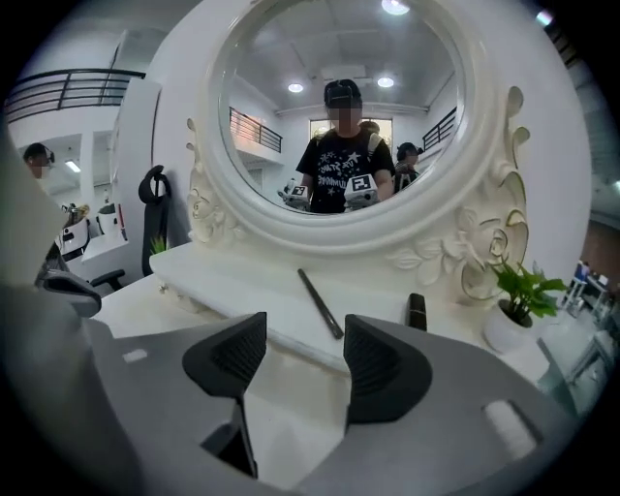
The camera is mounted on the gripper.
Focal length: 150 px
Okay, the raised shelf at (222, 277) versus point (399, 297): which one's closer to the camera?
point (399, 297)
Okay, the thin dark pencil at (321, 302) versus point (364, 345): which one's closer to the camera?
point (364, 345)
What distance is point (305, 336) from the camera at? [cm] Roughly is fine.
roughly 13 centimetres
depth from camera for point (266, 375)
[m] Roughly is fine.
roughly 0.15 metres
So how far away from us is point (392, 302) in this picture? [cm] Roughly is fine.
roughly 17 centimetres
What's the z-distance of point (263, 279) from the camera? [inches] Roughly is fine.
roughly 9 inches
